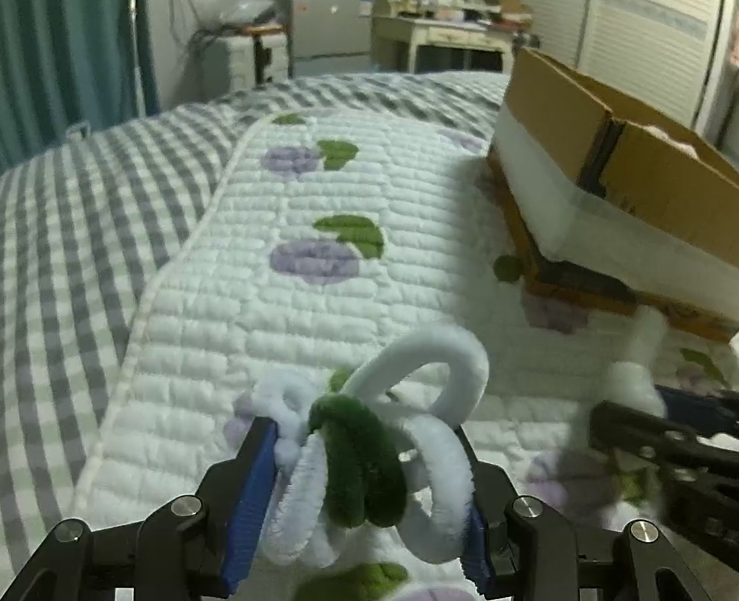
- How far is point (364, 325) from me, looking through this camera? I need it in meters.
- 0.188 m
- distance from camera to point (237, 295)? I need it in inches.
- 7.5 in
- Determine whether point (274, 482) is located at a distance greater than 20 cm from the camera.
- no
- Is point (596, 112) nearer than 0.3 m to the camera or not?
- yes
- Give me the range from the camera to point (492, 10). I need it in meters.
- 1.777 m
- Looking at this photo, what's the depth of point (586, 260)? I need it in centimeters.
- 19.1 cm
